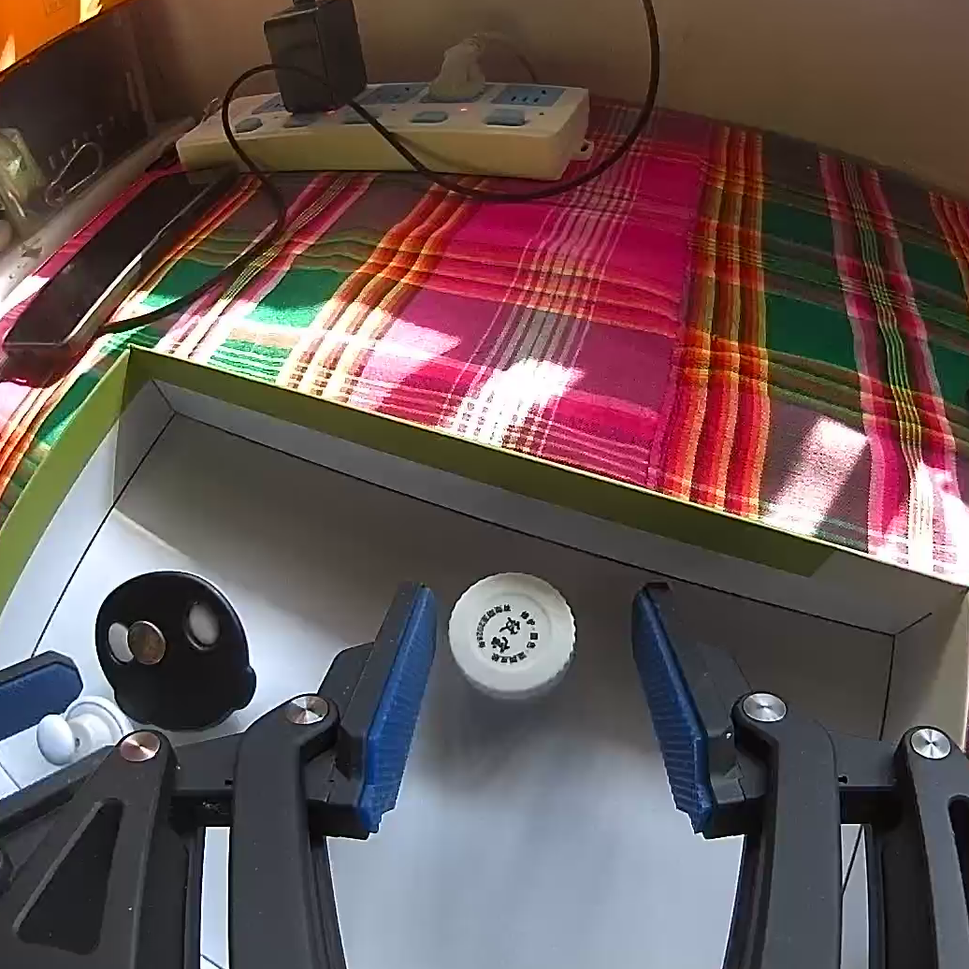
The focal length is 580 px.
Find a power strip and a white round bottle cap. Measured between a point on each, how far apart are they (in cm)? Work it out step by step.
Power strip: at (509, 128), depth: about 24.0 cm
White round bottle cap: at (513, 622), depth: about 11.6 cm
Gap in the image plane: about 18.8 cm
Depth gap = 24.0 - 11.6 = 12.4 cm
Straight-line distance = sqrt(gap in the image plane^2 + depth gap^2) = sqrt(18.8^2 + 12.4^2) = 22.5 cm
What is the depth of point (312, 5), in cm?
22.6
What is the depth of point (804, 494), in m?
0.15
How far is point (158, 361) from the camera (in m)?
0.15
